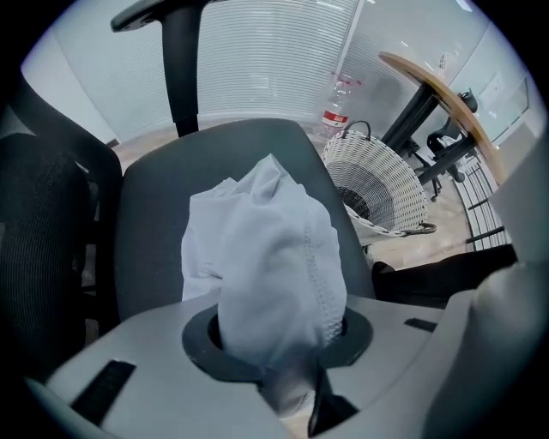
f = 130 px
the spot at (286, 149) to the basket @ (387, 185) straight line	0.556 metres
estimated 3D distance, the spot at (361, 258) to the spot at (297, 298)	0.173 metres
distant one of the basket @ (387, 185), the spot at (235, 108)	the spot at (235, 108)
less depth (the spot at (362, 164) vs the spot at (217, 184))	the spot at (217, 184)
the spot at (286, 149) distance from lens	0.223 metres
